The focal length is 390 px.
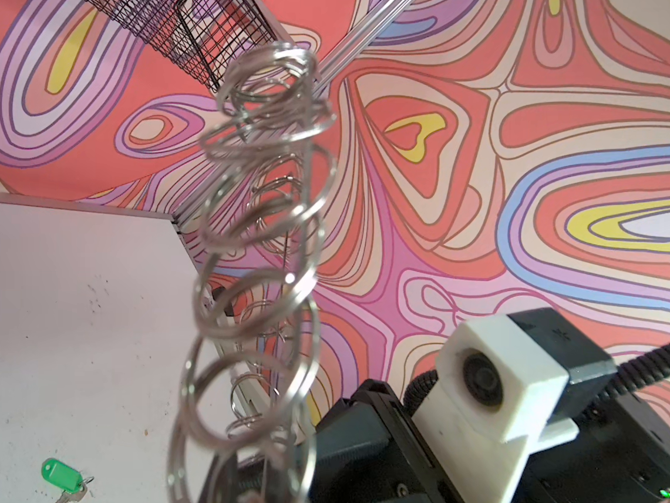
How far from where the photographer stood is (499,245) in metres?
0.770

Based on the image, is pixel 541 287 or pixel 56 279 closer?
pixel 56 279

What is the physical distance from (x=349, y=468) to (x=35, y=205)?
65.4 centimetres

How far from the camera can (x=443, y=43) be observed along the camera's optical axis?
80.4 cm

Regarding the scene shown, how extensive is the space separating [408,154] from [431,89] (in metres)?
0.121

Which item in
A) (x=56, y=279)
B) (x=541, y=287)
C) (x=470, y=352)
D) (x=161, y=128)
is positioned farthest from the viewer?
(x=541, y=287)

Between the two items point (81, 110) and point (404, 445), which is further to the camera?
point (81, 110)

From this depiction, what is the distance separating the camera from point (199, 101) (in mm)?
702

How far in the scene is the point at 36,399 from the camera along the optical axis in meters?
0.411

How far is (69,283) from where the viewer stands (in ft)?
1.775

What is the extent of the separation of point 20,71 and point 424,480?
592mm

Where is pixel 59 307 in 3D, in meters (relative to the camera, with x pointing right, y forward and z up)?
(-0.401, 0.504, -0.077)

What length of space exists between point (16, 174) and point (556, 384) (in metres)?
0.710

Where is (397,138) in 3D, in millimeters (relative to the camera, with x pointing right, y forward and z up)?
(114, 825, 212)

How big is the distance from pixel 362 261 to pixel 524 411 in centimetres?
69.0

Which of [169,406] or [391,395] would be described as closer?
[391,395]

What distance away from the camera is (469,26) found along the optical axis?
2.599 feet

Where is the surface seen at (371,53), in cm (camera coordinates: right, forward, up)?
(6.8, 84.6, 38.6)

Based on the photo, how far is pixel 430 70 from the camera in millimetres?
810

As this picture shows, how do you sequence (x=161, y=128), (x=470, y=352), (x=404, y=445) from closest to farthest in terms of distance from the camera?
1. (x=470, y=352)
2. (x=404, y=445)
3. (x=161, y=128)

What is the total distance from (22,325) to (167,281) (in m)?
0.314

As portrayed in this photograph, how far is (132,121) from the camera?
625 millimetres

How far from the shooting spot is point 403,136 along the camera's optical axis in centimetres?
82.1
